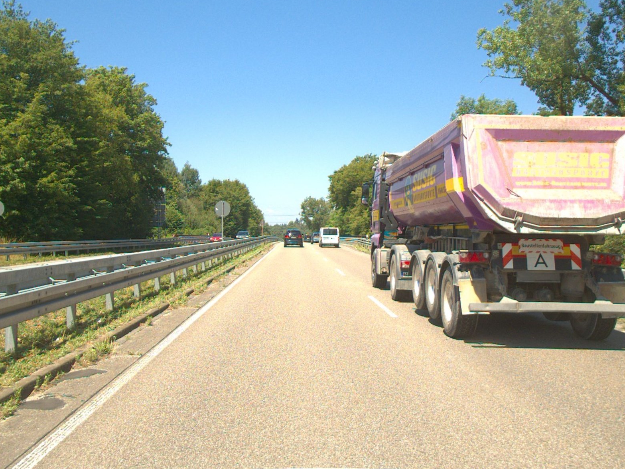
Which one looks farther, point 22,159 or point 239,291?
point 22,159

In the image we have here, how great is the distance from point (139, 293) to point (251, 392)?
7.79 m

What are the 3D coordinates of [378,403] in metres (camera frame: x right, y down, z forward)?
(0.61, 1.47, 5.90)

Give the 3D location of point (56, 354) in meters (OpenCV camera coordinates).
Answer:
(-2.91, 1.30, 7.27)

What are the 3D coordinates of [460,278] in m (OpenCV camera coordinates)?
(2.16, 0.61, 9.44)

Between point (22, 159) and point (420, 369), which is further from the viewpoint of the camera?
point (22, 159)

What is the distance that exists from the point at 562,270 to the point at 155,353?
17.3 feet

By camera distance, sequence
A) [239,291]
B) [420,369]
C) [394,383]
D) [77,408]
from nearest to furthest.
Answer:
[77,408], [394,383], [420,369], [239,291]

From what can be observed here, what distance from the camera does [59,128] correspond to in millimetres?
41077

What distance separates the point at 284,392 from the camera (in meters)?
6.21

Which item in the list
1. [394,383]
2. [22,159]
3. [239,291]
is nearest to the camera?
[394,383]

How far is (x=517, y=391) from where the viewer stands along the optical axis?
21.0 feet

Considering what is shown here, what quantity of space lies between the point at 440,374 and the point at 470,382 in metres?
0.46

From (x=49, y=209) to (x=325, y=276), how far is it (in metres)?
23.0

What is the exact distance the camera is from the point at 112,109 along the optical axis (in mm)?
50559

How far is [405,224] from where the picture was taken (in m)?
17.0

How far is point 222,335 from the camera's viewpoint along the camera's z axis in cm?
947

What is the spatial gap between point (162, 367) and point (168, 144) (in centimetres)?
6232

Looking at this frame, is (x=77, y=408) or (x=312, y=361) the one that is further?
(x=312, y=361)

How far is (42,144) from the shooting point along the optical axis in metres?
38.9

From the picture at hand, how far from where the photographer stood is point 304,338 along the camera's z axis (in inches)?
370

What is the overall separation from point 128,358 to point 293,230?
184ft

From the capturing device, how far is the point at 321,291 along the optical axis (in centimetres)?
1672
